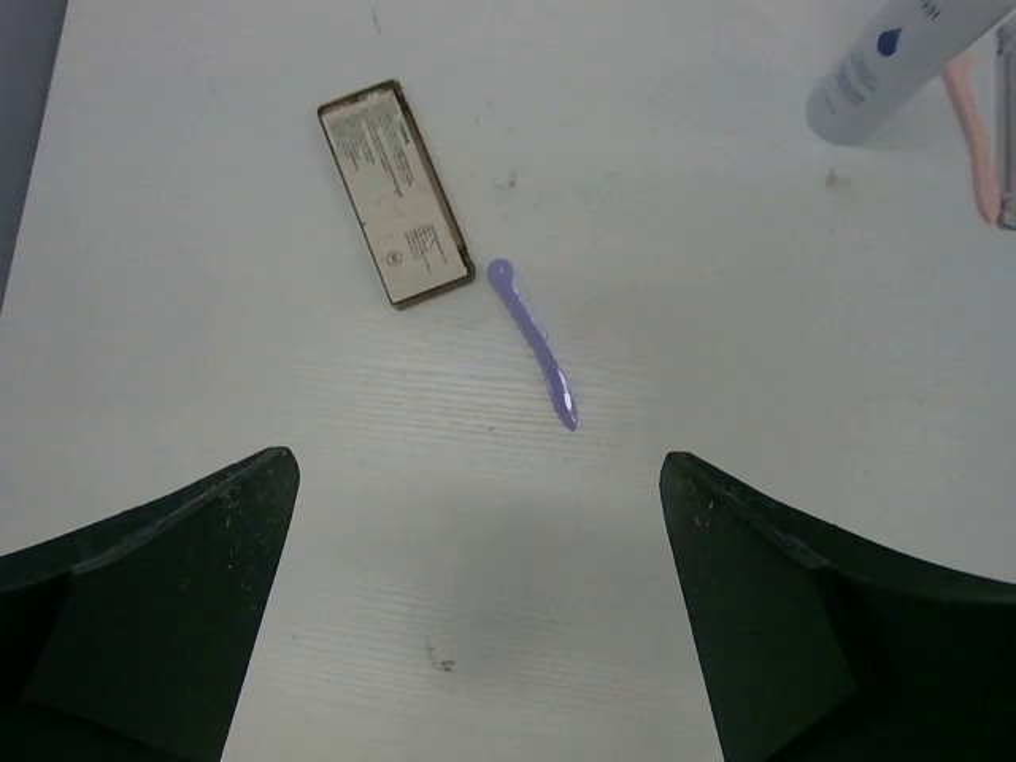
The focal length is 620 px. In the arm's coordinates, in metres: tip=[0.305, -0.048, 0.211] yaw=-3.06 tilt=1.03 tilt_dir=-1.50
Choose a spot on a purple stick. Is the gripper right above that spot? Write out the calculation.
Purple stick: at (532, 342)
Spot straight below the gripper: (486, 473)
Error right in the image ≈ 0.026 m
Error up in the image ≈ 0.074 m
Image right, in the arm's axes = (cos(yaw), sin(yaw)) = (cos(-3.06), sin(-3.06)) = (-0.997, -0.082)
Image up, in the arm's axes = (-sin(yaw), cos(yaw)) = (0.082, -0.997)
Move = error right × image right + error up × image up = 0.026 × (-0.997, -0.082) + 0.074 × (0.082, -0.997) = (-0.020, -0.076) m
Target = tip + move = (0.305, -0.048) + (-0.020, -0.076) = (0.285, -0.124) m
Length of the move = √((-0.020)² + (-0.076)²) = 0.079 m
Lined up (within 0.02 m)? 0.079 ≥ 0.02, so no
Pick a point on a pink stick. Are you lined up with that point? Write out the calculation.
Pink stick: at (972, 127)
Spot straight below the gripper: (486, 473)
Error right in the image ≈ 0.287 m
Error up in the image ≈ 0.203 m
Image right, in the arm's axes = (cos(yaw), sin(yaw)) = (cos(-3.06), sin(-3.06)) = (-0.997, -0.082)
Image up, in the arm's axes = (-sin(yaw), cos(yaw)) = (0.082, -0.997)
Move = error right × image right + error up × image up = 0.287 × (-0.997, -0.082) + 0.203 × (0.082, -0.997) = (-0.269, -0.226) m
Target = tip + move = (0.305, -0.048) + (-0.269, -0.226) = (0.036, -0.274) m
Length of the move = √((-0.269)² + (-0.226)²) = 0.351 m
Lined up (within 0.02 m)? 0.351 ≥ 0.02, so no
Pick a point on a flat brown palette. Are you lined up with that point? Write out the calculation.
Flat brown palette: at (394, 192)
Spot straight below the gripper: (486, 473)
Error right in the image ≈ -0.053 m
Error up in the image ≈ 0.158 m
Image right, in the arm's axes = (cos(yaw), sin(yaw)) = (cos(-3.06), sin(-3.06)) = (-0.997, -0.082)
Image up, in the arm's axes = (-sin(yaw), cos(yaw)) = (0.082, -0.997)
Move = error right × image right + error up × image up = -0.053 × (-0.997, -0.082) + 0.158 × (0.082, -0.997) = (0.066, -0.153) m
Target = tip + move = (0.305, -0.048) + (0.066, -0.153) = (0.371, -0.201) m
Length of the move = √(0.066² + (-0.153)²) = 0.167 m
Lined up (within 0.02 m)? 0.167 ≥ 0.02, so no
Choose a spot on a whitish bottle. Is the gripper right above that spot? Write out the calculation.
Whitish bottle: at (881, 72)
Spot straight below the gripper: (486, 473)
Error right in the image ≈ 0.197 m
Error up in the image ≈ 0.198 m
Image right, in the arm's axes = (cos(yaw), sin(yaw)) = (cos(-3.06), sin(-3.06)) = (-0.997, -0.082)
Image up, in the arm's axes = (-sin(yaw), cos(yaw)) = (0.082, -0.997)
Move = error right × image right + error up × image up = 0.197 × (-0.997, -0.082) + 0.198 × (0.082, -0.997) = (-0.180, -0.214) m
Target = tip + move = (0.305, -0.048) + (-0.180, -0.214) = (0.125, -0.262) m
Length of the move = √((-0.180)² + (-0.214)²) = 0.280 m
Lined up (within 0.02 m)? 0.280 ≥ 0.02, so no
